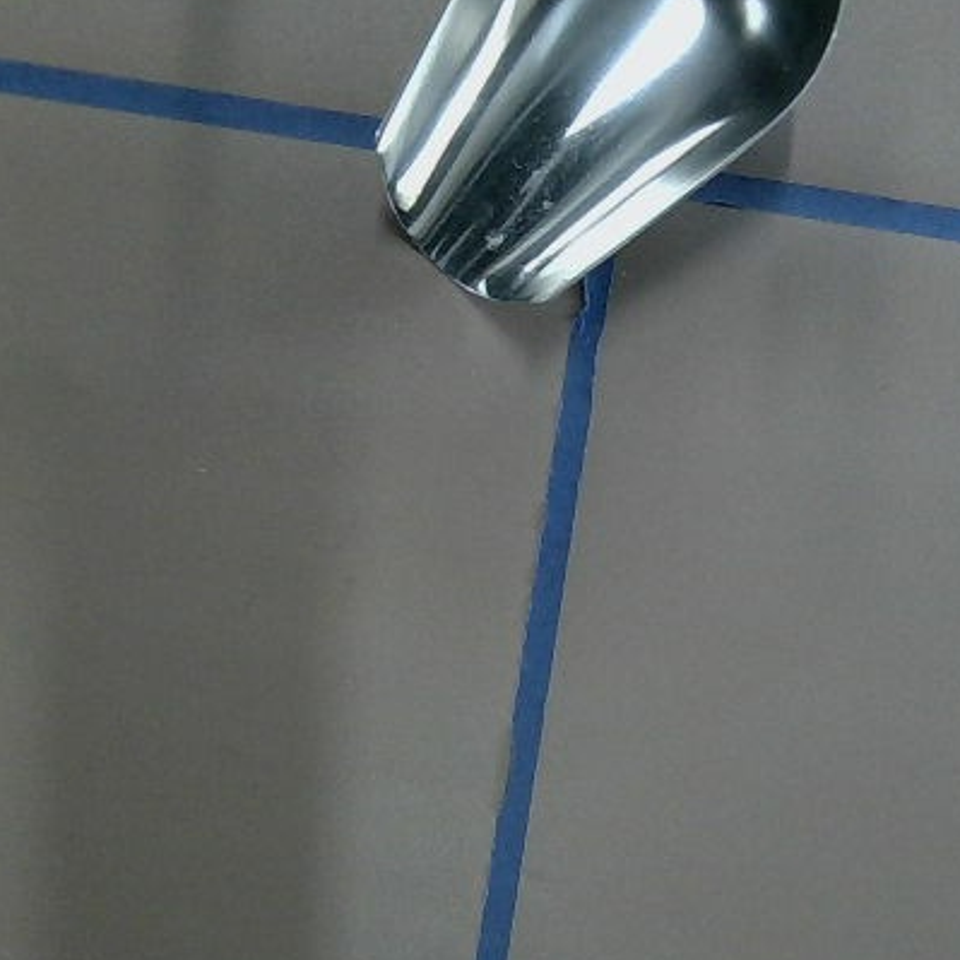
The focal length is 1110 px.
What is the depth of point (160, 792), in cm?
35.2
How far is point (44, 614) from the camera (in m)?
0.35
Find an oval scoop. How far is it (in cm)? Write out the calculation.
Location: (612, 56)
Endpoints: (393, 108), (790, 108)
Span in the image = 790 - 393 = 397 px
Actual span ≈ 11.4 cm
Depth = focal length × actual span / span in the image = 1110 × 11.4 / 397 = 31.9 cm
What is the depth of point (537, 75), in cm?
31.9
